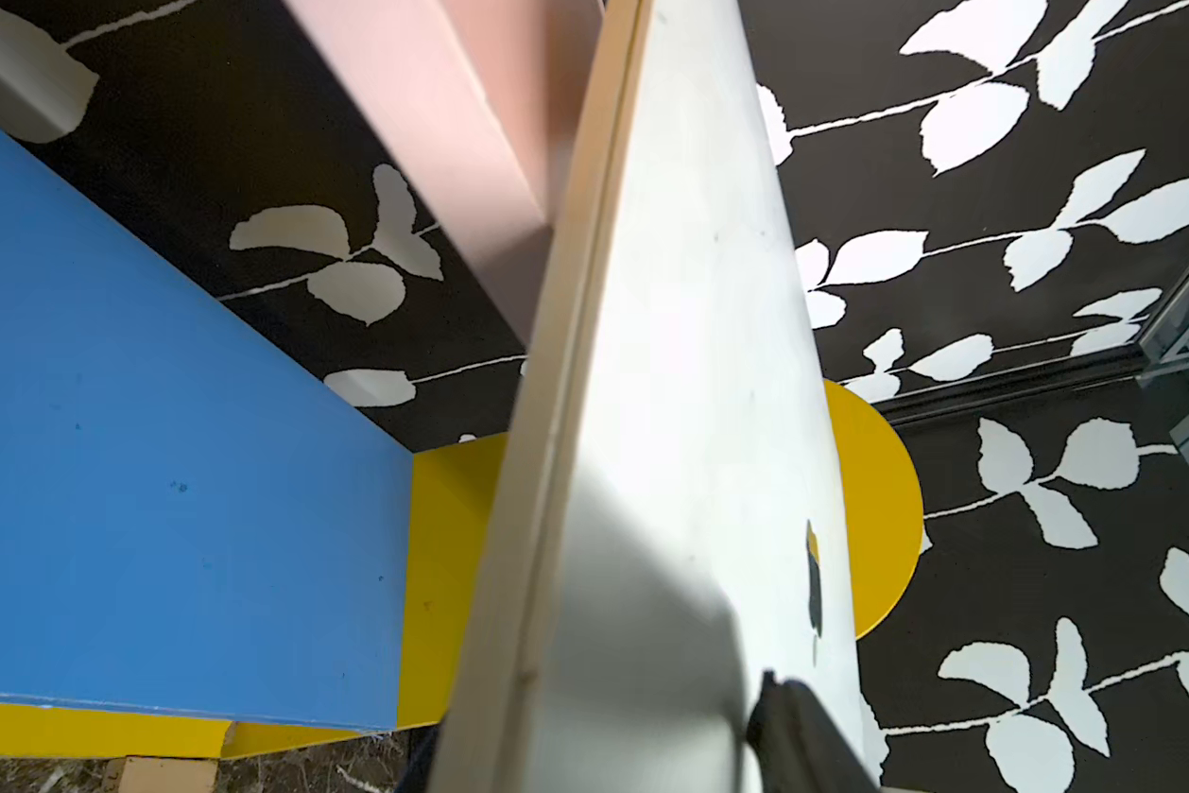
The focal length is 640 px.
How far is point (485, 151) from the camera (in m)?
0.085
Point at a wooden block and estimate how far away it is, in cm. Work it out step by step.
Location: (143, 781)
Endpoints: (103, 783), (214, 783)
Apparent size = 214 − 103 = 111 px
Real size ≈ 6.9 cm
Depth = focal length × real size ÷ apparent size = 640 × 6.9 ÷ 111 = 39.8 cm
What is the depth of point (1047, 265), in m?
0.639
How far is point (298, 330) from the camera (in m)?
0.571
